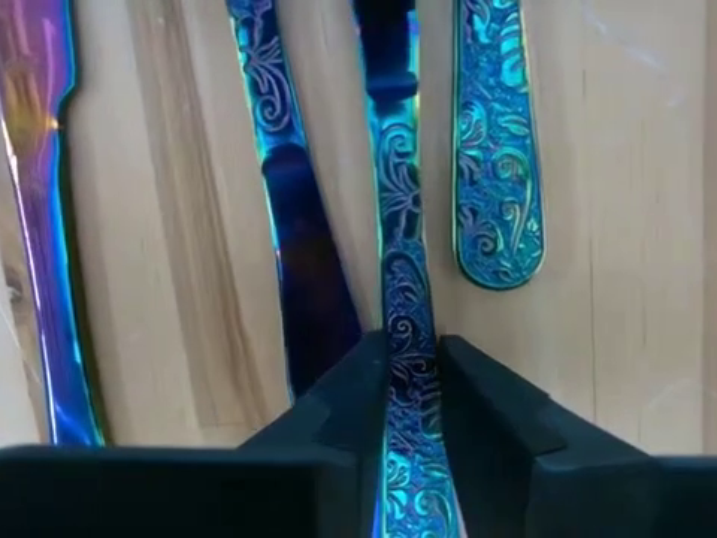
Distance of pixel (298, 362) from the lens (centimetres)? No need to be exact. Digits only.
11
Distance of pixel (350, 187) from the lens (centimetres)? No need to be exact. Digits only.
10
Please tell me the depth of pixel (64, 269) as seen from the camera. Measure in centimetres. No need to be exact. Digits only.
11
From the camera, how far is pixel (659, 316) (centimetres)? No need to be exact. Digits only.
10
